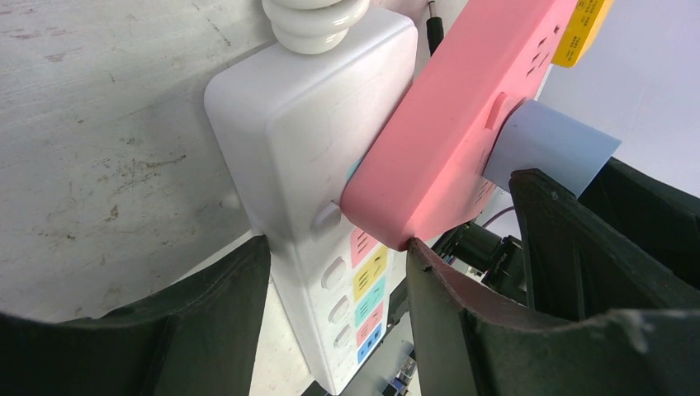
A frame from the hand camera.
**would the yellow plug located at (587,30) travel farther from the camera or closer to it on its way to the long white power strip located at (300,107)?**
closer

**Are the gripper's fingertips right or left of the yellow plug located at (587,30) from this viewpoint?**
left

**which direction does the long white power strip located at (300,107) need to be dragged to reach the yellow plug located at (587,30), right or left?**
right

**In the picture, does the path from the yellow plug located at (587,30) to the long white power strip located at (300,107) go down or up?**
down

